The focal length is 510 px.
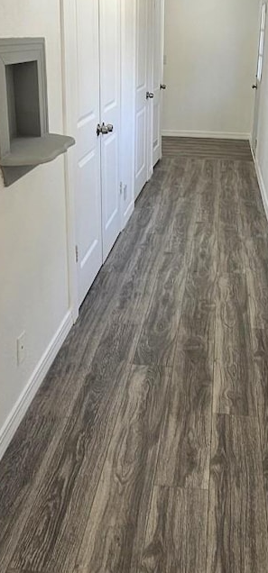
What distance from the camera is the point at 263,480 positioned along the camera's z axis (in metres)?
1.92

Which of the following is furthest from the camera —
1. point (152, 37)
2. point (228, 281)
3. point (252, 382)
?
point (152, 37)

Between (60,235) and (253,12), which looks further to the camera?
(253,12)

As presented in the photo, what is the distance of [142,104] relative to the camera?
4.29 m

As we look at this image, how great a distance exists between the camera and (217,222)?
4.04 meters

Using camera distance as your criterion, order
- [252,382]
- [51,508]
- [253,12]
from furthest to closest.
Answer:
[253,12] > [252,382] > [51,508]

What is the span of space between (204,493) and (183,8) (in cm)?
615

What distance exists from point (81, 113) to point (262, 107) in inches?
126

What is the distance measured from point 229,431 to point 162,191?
9.83ft

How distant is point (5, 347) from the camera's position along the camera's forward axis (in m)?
1.94

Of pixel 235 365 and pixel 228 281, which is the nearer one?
pixel 235 365

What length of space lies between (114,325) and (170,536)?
3.83 feet

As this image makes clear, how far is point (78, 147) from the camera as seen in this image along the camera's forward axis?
2.50 m

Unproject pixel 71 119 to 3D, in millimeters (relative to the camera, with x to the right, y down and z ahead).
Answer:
(-300, -798, 2322)

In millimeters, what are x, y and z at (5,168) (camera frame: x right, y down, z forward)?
(-426, -399, 1680)

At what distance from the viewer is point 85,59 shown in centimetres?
244

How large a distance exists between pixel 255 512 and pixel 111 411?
670 millimetres

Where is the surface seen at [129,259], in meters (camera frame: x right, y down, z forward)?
(-0.03, -0.20, 3.45)

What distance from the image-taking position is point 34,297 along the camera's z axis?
2.16 metres

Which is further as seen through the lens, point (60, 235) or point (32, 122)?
point (60, 235)

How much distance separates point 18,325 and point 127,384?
59 cm

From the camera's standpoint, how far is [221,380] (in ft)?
7.78

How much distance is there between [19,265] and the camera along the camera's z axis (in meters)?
1.95
